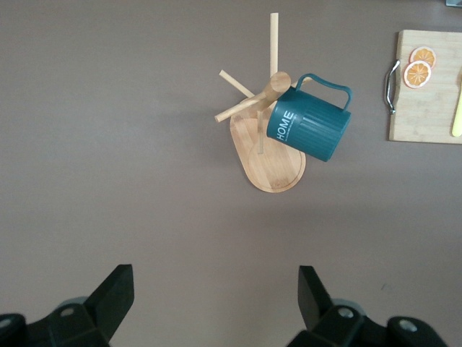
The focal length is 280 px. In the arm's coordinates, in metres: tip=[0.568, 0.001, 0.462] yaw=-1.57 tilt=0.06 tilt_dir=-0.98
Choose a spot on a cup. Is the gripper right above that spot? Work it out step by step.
Cup: at (307, 123)
Spot straight below the gripper: (219, 192)
Offset right in the picture ≈ 0.119 m
Offset up in the picture ≈ 0.119 m
Picture right, in the arm's axes = (cos(yaw), sin(yaw)) = (cos(-1.57), sin(-1.57)) = (0.001, -1.000)
Picture up, in the arm's axes = (-sin(yaw), cos(yaw)) = (1.000, 0.001)
Move = offset right × picture right + offset up × picture up = 0.119 × (0.001, -1.000) + 0.119 × (1.000, 0.001) = (0.119, -0.119) m
Goal = tip + move = (0.568, 0.001) + (0.119, -0.119) = (0.687, -0.118) m
Length of the move = √(0.119² + (-0.119)²) = 0.168 m
Lined up (within 0.02 m)? 0.168 ≥ 0.02, so no
